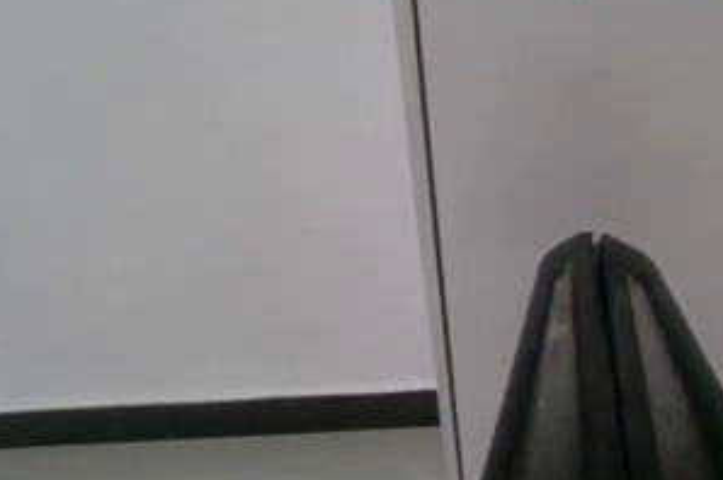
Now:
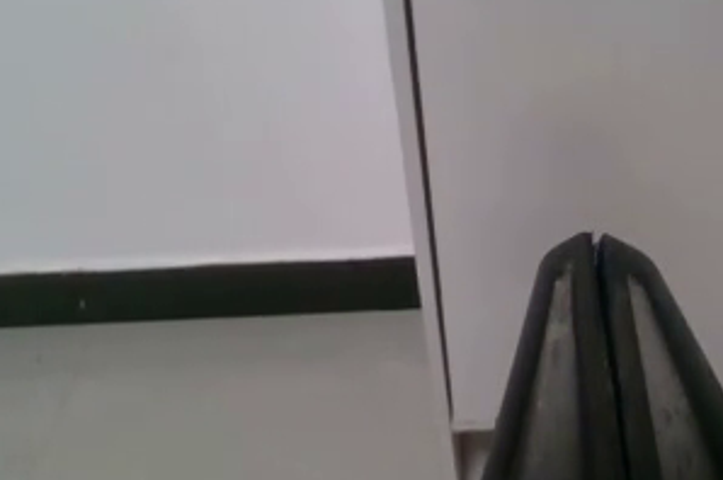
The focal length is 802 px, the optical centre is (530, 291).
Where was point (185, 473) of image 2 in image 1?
out of view
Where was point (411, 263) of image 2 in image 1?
[431, 394]
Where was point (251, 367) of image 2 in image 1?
[303, 479]
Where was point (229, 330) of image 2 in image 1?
[283, 446]
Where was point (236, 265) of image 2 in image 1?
[291, 398]
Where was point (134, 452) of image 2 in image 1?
out of view
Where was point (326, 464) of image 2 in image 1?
out of view
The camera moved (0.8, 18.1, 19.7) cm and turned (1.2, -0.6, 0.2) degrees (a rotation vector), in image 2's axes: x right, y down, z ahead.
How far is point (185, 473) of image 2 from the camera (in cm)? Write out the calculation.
Match in image 1: out of view, so can't triangulate
Depth ≈ 72.0 cm
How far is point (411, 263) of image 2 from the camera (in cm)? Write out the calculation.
Match in image 1: (431, 394)
Lens distortion: small
Corrected for the turn = (431, 394) rotated by (-1.2, 0.6, -0.2) degrees = (440, 411)
Parallax in y = 411 − 263 = 148 px
Pixels from centre = 411 − 291 = 120 px
Depth = (focal length × move down − pixels from centre × move ahead) ÷ parallax = (802 × 18.1 − 120 × 19.7) ÷ 148 = (14516.2 − 2364) ÷ 148 = 12152.2 ÷ 148 = 82.1 cm
